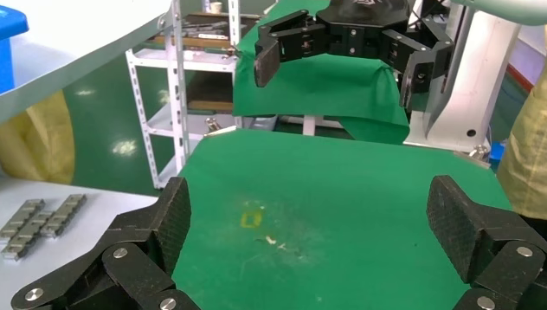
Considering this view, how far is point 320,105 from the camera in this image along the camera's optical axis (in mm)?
1438

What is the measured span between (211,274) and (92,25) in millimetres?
369

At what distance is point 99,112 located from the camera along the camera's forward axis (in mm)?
2685

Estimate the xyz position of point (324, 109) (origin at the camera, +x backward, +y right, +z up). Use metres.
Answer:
(-1.441, 0.194, 0.173)

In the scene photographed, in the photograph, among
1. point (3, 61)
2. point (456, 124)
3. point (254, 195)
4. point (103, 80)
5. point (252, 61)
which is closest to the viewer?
point (3, 61)

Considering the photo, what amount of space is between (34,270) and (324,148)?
571 mm

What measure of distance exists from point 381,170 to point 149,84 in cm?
268.0

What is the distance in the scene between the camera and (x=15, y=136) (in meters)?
0.822

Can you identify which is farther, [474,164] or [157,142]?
[157,142]

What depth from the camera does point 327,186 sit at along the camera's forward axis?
670mm

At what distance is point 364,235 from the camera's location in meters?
0.569

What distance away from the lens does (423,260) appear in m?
0.530

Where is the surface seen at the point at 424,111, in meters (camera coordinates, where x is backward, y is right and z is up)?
(-2.169, 0.877, 0.253)

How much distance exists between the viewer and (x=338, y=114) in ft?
4.708

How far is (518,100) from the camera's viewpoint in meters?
3.235

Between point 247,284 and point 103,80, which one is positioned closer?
point 247,284

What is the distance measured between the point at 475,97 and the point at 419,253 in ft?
5.052

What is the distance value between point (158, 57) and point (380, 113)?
944 mm

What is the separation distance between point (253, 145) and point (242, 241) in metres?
0.274

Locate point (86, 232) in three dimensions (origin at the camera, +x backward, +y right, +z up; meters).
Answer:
(-0.711, -0.353, -0.147)

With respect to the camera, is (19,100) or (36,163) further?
(36,163)

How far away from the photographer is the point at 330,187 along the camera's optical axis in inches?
26.27

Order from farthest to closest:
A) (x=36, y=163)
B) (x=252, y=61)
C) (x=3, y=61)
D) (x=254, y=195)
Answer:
(x=252, y=61) > (x=36, y=163) > (x=254, y=195) > (x=3, y=61)
